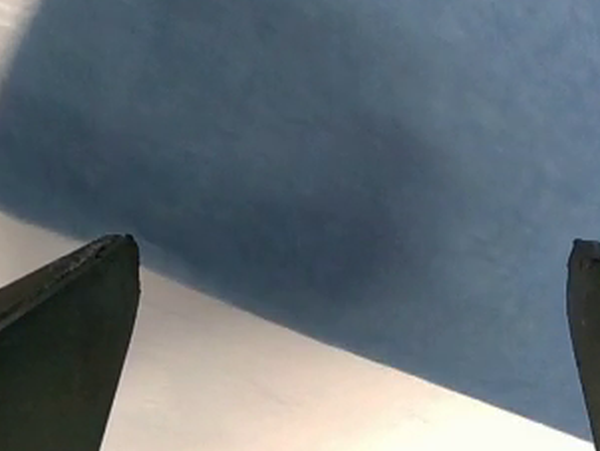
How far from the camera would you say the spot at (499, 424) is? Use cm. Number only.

25.0

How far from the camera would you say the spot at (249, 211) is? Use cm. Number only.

20.6

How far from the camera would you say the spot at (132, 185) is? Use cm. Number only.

20.0

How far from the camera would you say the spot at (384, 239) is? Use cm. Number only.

21.4

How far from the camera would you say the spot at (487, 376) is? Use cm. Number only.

23.9

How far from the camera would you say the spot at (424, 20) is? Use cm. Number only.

18.7

